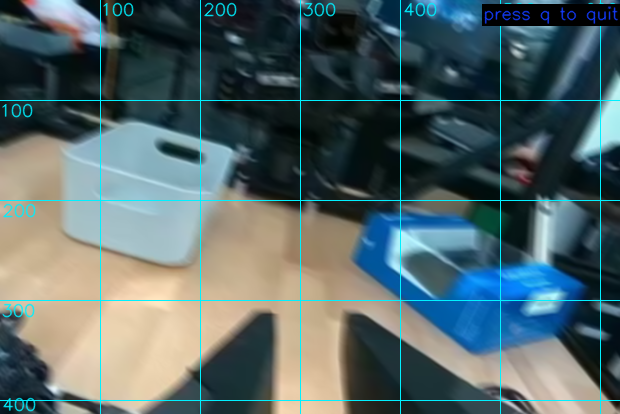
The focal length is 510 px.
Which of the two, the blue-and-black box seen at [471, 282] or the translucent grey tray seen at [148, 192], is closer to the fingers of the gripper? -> the translucent grey tray
